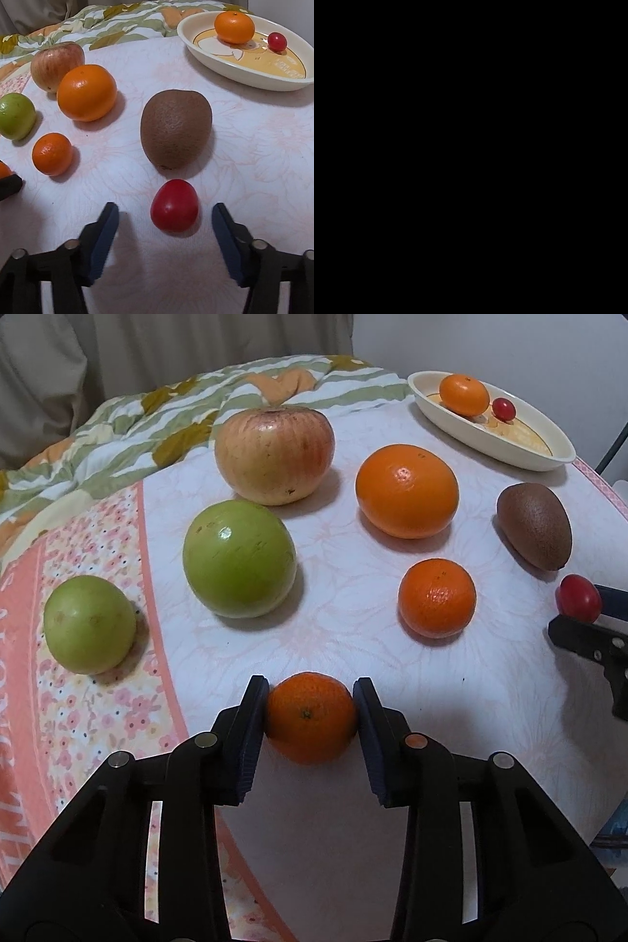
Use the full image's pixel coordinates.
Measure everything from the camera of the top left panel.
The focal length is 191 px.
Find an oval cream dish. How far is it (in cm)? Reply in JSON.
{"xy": [253, 78], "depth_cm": 15.3}
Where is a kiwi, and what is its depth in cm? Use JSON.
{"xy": [176, 129], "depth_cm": 12.1}
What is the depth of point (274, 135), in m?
0.152
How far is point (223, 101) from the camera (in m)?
0.175
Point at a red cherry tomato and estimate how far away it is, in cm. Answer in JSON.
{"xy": [174, 206], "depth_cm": 10.9}
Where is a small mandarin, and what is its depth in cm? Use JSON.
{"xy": [52, 154], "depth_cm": 13.1}
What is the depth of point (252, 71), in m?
0.145
